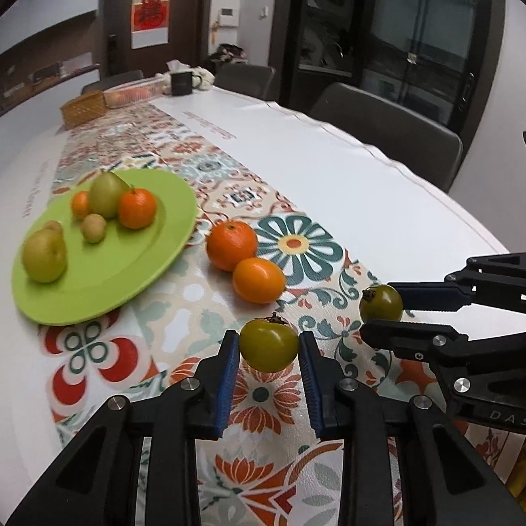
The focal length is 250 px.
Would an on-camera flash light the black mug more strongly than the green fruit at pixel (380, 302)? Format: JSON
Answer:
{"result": "no"}
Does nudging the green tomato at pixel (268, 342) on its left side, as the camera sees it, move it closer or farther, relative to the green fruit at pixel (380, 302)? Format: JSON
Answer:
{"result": "closer"}
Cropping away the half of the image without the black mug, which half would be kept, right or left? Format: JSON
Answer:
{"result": "left"}
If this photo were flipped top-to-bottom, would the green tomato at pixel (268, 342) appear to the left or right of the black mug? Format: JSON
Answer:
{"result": "right"}
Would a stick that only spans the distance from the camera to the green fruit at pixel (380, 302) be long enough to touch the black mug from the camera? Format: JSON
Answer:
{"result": "no"}
